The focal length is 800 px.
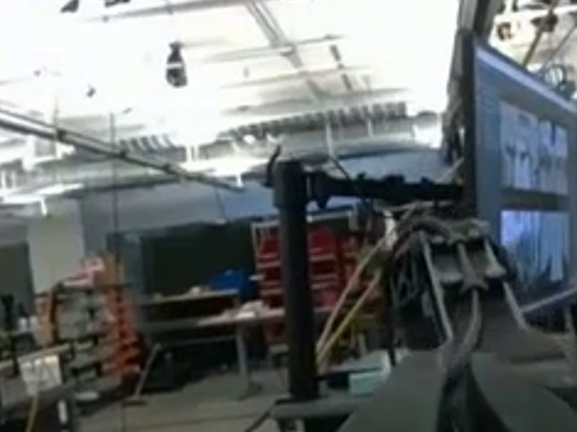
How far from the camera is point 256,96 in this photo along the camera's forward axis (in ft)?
17.163

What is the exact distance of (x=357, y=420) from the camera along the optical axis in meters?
0.081

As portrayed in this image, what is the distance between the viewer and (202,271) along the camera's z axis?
5.420 meters

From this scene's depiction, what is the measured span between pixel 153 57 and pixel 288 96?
0.875 metres

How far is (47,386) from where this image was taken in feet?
15.050

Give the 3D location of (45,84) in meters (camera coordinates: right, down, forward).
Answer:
(-1.516, -0.826, 5.274)

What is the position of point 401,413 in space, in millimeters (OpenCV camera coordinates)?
(12, 21, 83)

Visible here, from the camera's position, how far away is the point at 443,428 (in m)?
0.081

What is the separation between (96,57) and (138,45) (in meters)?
0.273

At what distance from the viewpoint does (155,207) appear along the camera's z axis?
548.4 cm

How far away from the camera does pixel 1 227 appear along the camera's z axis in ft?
17.557

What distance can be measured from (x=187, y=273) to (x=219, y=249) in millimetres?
267

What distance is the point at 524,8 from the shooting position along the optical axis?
474.2cm

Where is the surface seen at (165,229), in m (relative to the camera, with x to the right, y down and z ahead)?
(-0.801, 0.095, 5.457)

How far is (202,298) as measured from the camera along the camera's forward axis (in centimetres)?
540.1
